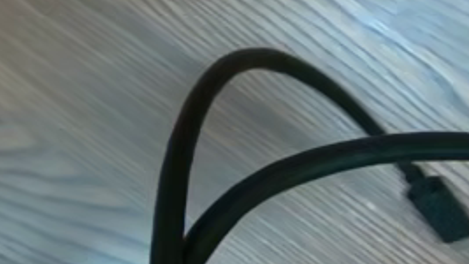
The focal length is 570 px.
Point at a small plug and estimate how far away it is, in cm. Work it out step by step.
Position in the image: (431, 196)
Edge pixels: (418, 180), (463, 238)
Apparent span = sqrt((463 - 418)^2 + (238 - 180)^2) = 73 px
Actual span ≈ 4.1 cm
Depth = focal length * actual span / apparent span = 570 * 4.1 / 73 = 32.0 cm
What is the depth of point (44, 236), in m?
0.341
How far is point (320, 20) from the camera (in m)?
0.306
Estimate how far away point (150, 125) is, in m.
0.324
